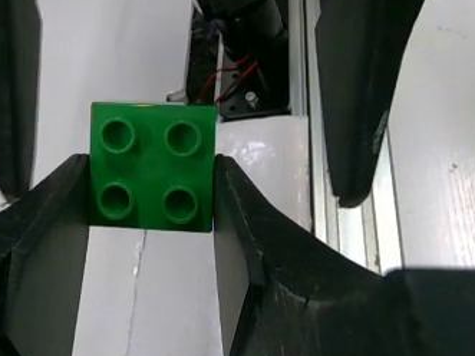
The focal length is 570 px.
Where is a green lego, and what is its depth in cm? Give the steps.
Position in the image: (152, 152)
Opposite edges: (149, 226), (154, 104)
Size in pixels = √((154 − 149)² + (226 − 104)²) = 122 px
Actual size ≈ 3.0 cm
Depth = focal length × actual size / size in pixels = 570 × 3.0 / 122 = 14.0 cm
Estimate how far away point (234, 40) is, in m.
0.562
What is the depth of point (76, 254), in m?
0.121
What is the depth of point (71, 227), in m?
0.113
